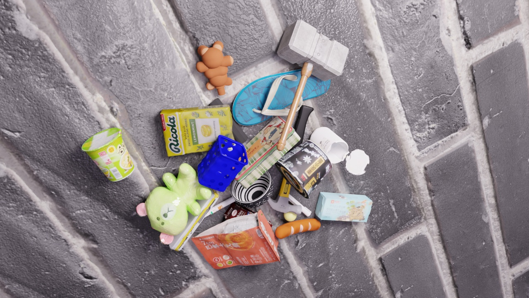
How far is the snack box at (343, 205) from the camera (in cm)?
120.8
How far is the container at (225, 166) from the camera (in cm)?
98.3
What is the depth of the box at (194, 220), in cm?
107.0
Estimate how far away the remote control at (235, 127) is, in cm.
103.0
